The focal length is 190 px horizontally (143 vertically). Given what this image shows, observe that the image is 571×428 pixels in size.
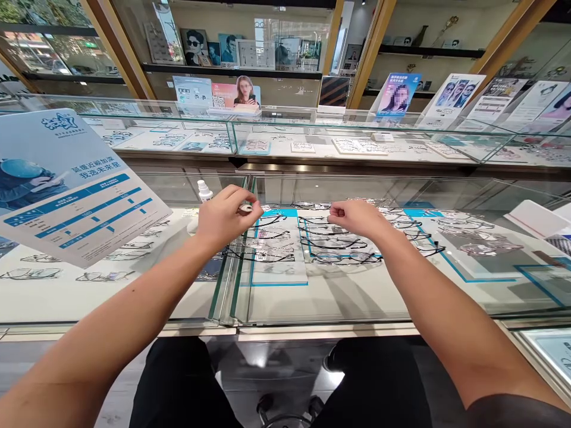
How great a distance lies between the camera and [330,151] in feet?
4.316

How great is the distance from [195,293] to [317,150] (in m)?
1.285

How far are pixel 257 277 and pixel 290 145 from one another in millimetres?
1244

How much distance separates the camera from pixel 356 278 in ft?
1.859

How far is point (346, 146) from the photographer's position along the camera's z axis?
138.0 centimetres

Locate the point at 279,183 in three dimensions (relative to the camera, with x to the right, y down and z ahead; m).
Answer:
(-0.047, -0.338, 1.557)

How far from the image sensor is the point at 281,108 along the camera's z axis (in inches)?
68.74

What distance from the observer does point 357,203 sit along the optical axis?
346mm

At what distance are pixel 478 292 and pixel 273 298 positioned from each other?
62.3 cm

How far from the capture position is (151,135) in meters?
1.406

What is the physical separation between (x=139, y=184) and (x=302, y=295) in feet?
1.763

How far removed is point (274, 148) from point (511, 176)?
2141 mm

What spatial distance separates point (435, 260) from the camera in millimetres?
647

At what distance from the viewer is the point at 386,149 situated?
54.52 inches

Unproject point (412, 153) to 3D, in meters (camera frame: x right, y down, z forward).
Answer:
(0.952, -0.599, 1.388)

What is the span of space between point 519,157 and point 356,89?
1.546 m

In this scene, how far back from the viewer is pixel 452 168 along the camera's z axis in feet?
4.930

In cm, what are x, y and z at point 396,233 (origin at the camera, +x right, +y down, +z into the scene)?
(18.7, 4.4, 31.4)
